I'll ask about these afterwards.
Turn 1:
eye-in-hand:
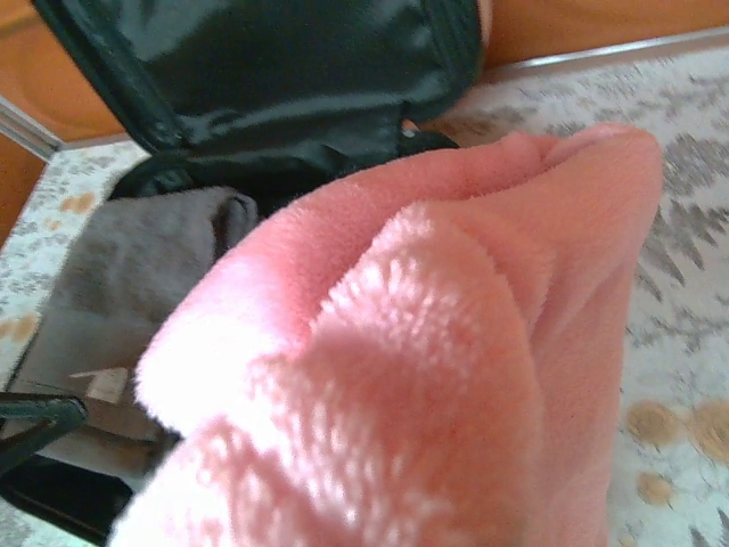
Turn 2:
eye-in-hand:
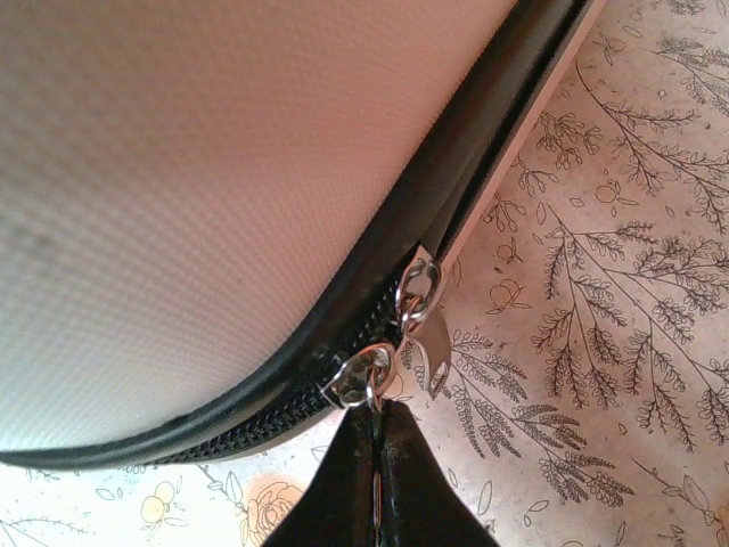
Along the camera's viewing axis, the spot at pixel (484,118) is 8.4 centimeters out.
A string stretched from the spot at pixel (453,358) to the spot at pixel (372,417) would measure 10.4 centimeters.
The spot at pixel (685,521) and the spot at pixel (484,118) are 16.5 centimeters apart.
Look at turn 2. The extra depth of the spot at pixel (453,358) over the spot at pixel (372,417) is 9.8 centimeters.
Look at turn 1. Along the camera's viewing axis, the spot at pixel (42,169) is 80.9 centimeters out.
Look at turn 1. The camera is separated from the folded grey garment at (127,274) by 34.7 centimeters.
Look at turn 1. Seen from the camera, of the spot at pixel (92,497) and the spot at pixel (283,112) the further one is the spot at pixel (283,112).
